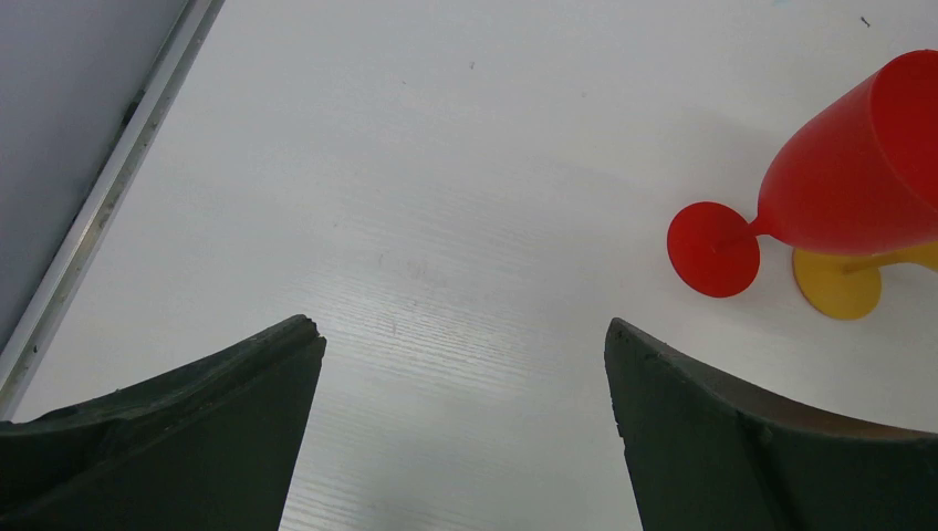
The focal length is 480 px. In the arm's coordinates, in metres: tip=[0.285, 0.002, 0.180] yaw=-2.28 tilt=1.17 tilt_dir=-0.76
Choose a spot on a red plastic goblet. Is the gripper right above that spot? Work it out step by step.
Red plastic goblet: at (848, 194)
Where the gripper would land: (438, 368)
Error right in the picture ≈ 0.175 m
Error up in the picture ≈ 0.067 m
Picture right, in the arm's axes = (cos(yaw), sin(yaw)) = (cos(-2.28), sin(-2.28)) = (-0.651, -0.759)
Picture up, in the arm's axes = (-sin(yaw), cos(yaw)) = (0.759, -0.651)
Move = error right × picture right + error up × picture up = 0.175 × (-0.651, -0.759) + 0.067 × (0.759, -0.651) = (-0.063, -0.176) m
Target = tip + move = (0.285, 0.002) + (-0.063, -0.176) = (0.222, -0.174) m
Distance to move = √((-0.063)² + (-0.176)²) = 0.187 m
Lined up (within 0.02 m)? 0.187 ≥ 0.02, so no
